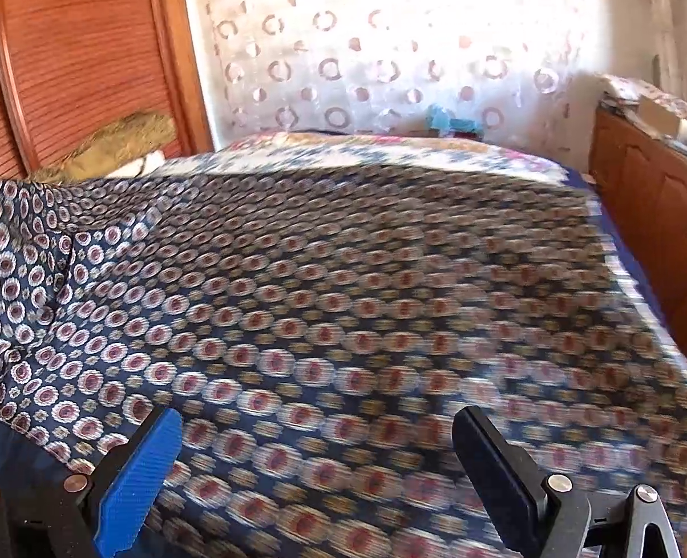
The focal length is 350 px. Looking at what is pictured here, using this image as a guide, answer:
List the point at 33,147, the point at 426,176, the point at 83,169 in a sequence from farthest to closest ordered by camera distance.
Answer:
the point at 33,147
the point at 83,169
the point at 426,176

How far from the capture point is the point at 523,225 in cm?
24.1

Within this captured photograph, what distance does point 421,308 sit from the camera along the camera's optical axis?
0.192m

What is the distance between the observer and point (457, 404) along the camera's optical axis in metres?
0.141

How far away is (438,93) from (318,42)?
0.780 m

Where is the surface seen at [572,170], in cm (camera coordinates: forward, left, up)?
(128.3, -101.8, 50.3)

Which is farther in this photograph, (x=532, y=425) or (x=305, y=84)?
(x=305, y=84)

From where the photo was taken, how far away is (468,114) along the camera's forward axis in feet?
6.115

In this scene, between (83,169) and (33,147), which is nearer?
(83,169)

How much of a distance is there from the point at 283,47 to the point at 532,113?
1.542 m

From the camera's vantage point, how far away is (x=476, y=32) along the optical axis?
1.554m

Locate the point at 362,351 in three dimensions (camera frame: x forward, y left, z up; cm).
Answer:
(17.2, -0.9, -3.5)

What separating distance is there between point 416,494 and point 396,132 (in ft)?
7.272

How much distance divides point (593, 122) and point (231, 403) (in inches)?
93.13

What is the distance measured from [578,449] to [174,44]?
168.9 centimetres

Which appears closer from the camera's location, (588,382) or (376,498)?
(376,498)

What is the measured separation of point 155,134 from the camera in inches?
20.27

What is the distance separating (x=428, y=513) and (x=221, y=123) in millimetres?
2642

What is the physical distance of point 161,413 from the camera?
0.294ft

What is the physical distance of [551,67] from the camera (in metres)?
1.498

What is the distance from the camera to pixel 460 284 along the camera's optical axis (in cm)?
20.3

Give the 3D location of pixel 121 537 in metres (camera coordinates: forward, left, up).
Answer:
(0.052, 0.049, -0.057)

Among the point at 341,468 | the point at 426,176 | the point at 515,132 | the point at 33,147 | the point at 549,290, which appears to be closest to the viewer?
the point at 341,468
